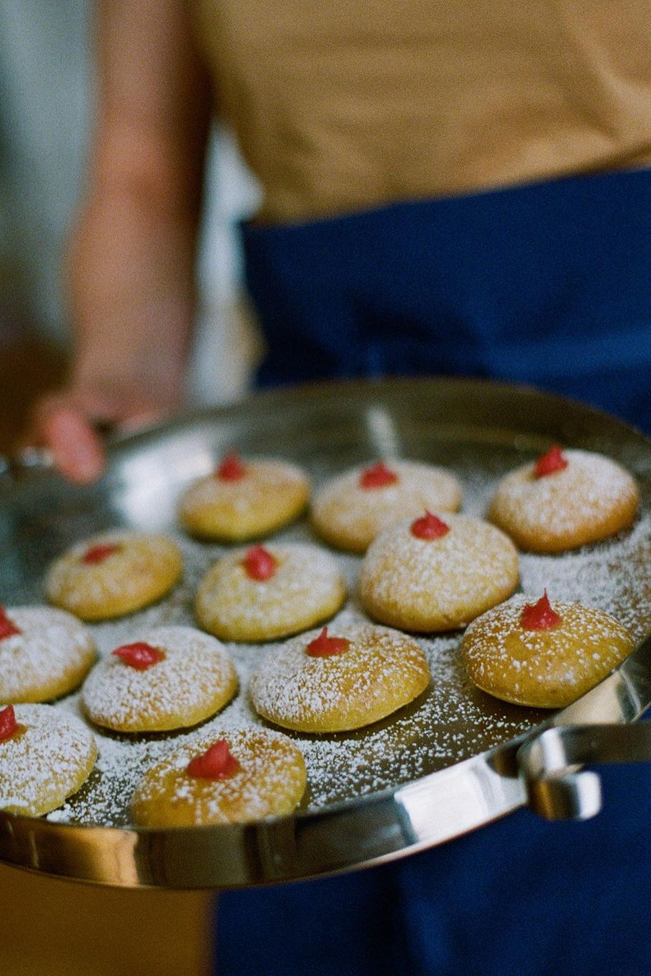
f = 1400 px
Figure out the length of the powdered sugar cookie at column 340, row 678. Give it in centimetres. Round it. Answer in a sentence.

Measured end to end, the powdered sugar cookie at column 340, row 678 is approximately 6 cm.

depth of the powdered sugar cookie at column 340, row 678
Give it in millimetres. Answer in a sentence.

Relative to the camera, the powdered sugar cookie at column 340, row 678 sits at a depth of 505 mm.

